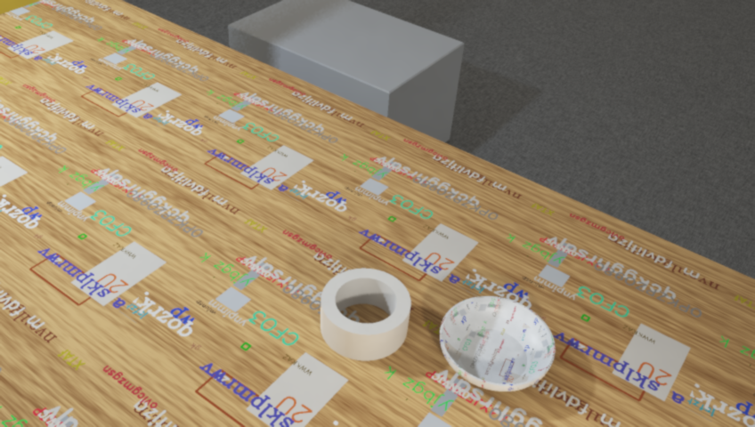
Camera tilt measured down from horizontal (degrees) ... 40
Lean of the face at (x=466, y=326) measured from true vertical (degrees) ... 56
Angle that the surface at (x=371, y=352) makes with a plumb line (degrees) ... 0
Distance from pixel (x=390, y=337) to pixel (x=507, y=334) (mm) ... 159
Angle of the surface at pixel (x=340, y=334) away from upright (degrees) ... 0
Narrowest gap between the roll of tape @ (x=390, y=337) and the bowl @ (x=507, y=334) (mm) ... 40
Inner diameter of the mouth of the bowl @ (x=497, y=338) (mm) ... 133
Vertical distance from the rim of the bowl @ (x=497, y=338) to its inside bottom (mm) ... 32
